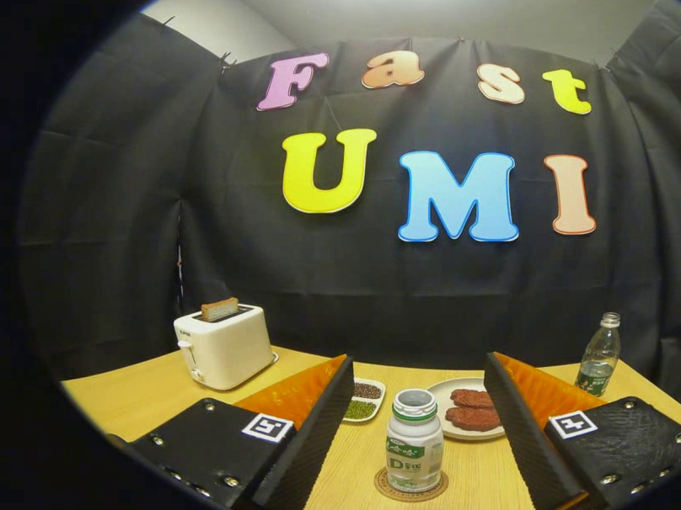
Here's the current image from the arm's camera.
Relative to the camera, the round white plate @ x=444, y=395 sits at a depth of 0.454 m.
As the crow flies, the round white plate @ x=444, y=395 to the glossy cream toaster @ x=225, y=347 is 0.470 m.
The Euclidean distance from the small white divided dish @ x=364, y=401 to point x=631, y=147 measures 1.226 m.
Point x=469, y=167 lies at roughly 0.736 m from the camera.
